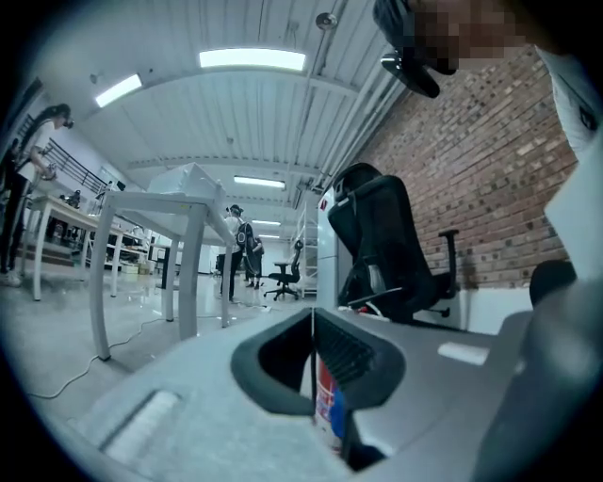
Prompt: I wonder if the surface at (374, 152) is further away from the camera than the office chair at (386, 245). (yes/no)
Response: yes

